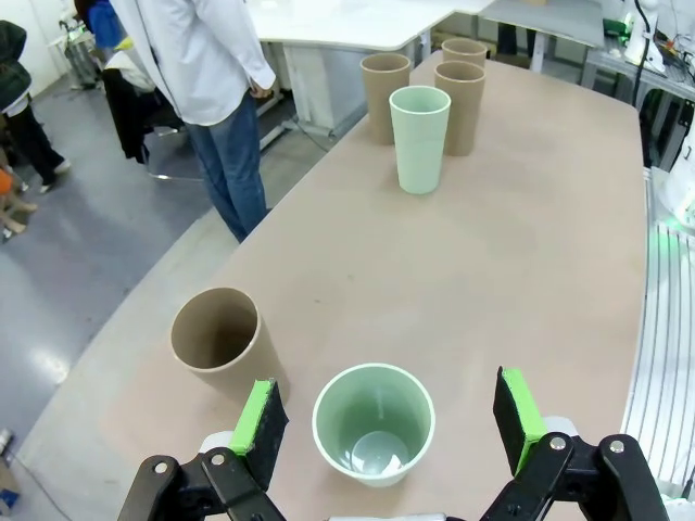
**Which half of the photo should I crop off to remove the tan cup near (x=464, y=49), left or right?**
right

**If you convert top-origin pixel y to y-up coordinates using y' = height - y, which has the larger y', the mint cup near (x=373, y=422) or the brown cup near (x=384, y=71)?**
the brown cup

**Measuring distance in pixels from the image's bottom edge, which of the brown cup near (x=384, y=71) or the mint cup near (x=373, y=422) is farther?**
the brown cup

